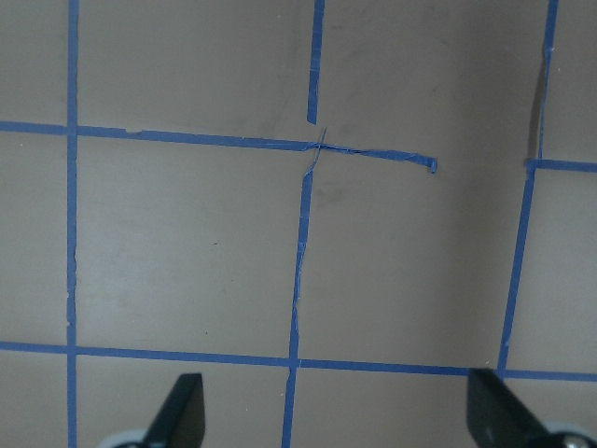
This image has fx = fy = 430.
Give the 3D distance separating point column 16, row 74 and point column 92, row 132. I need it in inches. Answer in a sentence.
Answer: That's roughly 3.7 inches.
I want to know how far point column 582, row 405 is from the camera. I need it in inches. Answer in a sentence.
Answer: The depth is 19.7 inches.
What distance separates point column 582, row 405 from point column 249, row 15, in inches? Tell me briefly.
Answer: approx 22.4 inches
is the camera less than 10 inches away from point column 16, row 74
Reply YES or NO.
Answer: NO
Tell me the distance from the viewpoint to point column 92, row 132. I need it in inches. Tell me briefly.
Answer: Somewhere near 17.4 inches.
